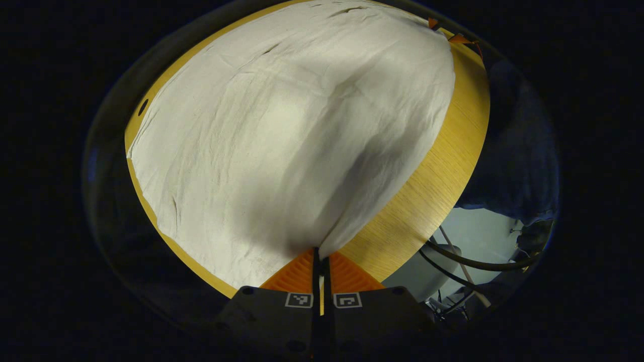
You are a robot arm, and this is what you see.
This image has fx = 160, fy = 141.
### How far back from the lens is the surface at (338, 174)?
13.9 cm or so.

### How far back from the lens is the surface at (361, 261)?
15.2 cm or so.

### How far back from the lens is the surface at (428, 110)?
12.0 cm or so.

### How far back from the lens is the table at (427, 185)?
13.4 cm or so.

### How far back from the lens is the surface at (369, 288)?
7.3 cm or so.

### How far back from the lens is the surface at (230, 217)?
15.6 cm or so.

